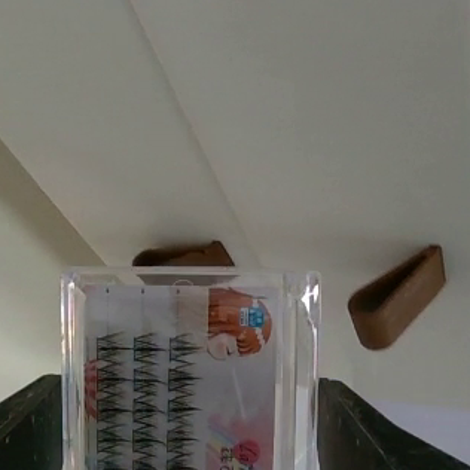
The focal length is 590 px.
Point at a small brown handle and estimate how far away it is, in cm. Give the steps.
Location: (382, 307)
Endpoints: (356, 329), (445, 272)
Span in pixels = sqrt((445 - 356)**2 + (329 - 272)**2) = 106 px
True span ~ 3.3 cm
Depth = focal length * true span / span in pixels = 590 * 3.3 / 106 = 18.4 cm
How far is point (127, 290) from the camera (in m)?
0.140
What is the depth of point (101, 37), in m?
0.151
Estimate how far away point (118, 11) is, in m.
0.142
